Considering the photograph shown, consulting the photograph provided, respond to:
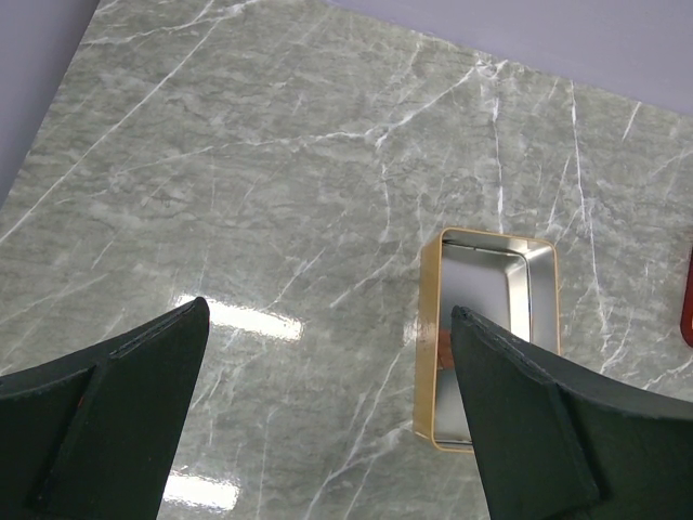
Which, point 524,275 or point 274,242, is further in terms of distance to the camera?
point 524,275

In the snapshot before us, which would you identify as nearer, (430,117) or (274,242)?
(274,242)

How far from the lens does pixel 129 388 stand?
9.6cm

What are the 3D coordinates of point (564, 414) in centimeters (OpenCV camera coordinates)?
(3.8, 2.6, 7.3)

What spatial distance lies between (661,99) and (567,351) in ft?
1.12

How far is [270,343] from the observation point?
0.38 m

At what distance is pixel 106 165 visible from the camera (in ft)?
1.31

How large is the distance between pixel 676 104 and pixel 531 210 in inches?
9.96

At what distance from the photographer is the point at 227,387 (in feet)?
1.21

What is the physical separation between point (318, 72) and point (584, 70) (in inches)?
12.48

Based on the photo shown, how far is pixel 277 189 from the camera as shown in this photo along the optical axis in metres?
0.42

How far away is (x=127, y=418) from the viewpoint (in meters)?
0.10

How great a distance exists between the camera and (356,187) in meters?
0.43

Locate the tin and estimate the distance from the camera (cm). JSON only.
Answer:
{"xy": [432, 358], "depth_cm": 37.3}

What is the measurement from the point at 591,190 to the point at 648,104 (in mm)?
154

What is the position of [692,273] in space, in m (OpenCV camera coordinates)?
(0.385, 0.012, 0.464)

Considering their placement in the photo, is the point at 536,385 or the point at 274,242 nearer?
the point at 536,385

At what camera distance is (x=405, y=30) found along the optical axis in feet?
1.60
